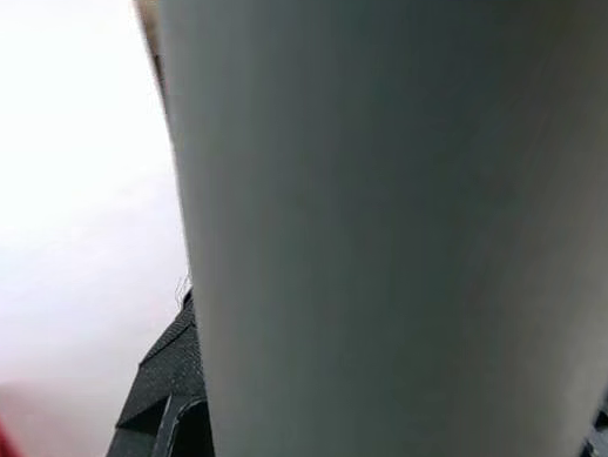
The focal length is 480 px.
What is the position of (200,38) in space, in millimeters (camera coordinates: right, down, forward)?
(-11, -20, 49)

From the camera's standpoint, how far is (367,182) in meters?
0.049

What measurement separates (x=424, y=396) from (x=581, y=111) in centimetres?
3.5

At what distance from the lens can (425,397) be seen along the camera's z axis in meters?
0.055

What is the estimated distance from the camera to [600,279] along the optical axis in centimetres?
5.2

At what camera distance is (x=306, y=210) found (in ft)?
0.166

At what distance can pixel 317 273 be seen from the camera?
0.170 feet

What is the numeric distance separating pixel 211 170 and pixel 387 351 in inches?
1.12

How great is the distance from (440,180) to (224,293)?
0.028m

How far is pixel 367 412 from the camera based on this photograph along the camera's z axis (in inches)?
2.22

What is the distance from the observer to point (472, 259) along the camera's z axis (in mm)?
50

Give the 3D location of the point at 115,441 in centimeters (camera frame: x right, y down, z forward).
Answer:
(-2.6, 3.0, 6.7)

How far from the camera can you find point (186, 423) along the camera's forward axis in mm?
66

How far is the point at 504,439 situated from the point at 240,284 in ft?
0.121

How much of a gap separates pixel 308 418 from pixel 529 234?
0.109 ft

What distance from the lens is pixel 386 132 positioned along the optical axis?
0.048m

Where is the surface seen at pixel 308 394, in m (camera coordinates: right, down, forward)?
(0.000, 0.020, 0.057)

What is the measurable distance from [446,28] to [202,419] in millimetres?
59
